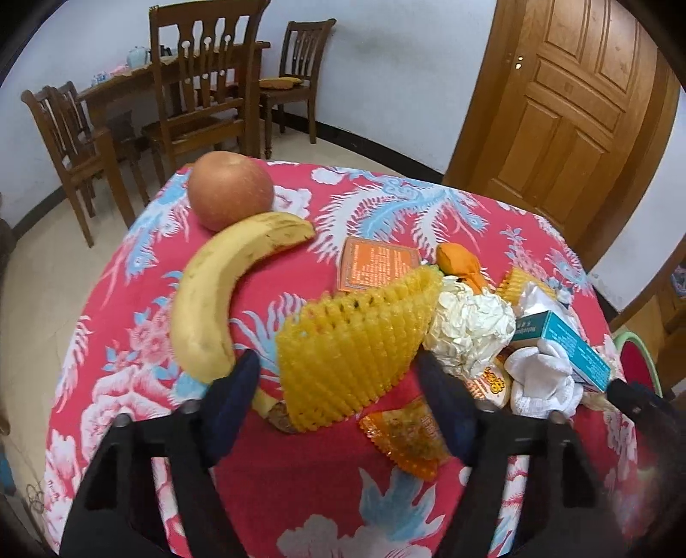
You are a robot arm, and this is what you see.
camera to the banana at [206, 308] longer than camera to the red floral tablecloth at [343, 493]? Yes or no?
Yes
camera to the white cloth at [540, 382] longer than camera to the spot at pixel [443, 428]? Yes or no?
Yes
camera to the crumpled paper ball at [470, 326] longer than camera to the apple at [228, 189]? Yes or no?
No
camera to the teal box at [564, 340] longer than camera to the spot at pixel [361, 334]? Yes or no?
Yes
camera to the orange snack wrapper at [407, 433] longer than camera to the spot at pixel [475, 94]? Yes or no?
No
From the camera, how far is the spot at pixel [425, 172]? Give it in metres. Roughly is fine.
Around 1.38 m
